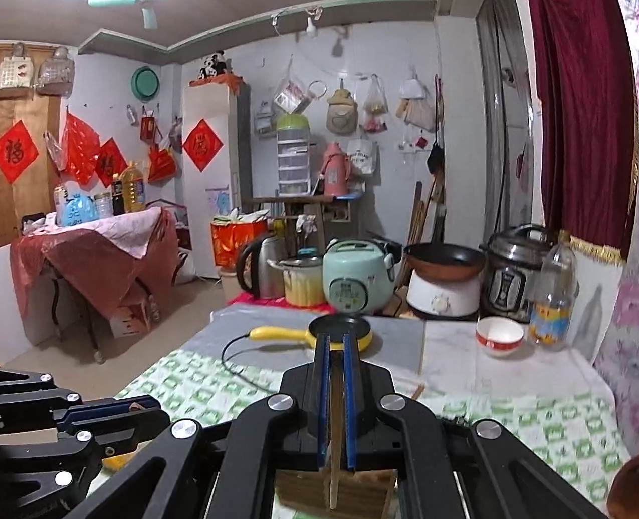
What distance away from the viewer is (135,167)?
160.1 cm

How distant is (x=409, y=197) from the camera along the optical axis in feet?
7.596

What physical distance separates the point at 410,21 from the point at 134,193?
2387 mm

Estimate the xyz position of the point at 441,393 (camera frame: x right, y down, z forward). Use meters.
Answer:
(0.232, 0.258, 0.521)

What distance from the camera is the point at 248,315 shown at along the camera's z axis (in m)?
0.902

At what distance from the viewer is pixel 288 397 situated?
0.263ft

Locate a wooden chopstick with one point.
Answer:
(335,445)

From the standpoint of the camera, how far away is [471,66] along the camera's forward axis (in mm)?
1693

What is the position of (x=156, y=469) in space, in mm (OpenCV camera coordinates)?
(-40, 50, 53)

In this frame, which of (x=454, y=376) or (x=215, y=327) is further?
(x=215, y=327)

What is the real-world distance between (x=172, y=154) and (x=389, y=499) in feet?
10.221

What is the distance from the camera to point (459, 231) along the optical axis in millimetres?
2102

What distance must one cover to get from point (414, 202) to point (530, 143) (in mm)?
1259

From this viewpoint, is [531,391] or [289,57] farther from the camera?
[289,57]

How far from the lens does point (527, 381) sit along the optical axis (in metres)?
0.494

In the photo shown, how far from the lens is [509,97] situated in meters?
1.717

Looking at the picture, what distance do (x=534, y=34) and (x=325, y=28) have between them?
1.948 meters

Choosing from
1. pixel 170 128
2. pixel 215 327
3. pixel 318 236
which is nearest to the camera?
pixel 215 327
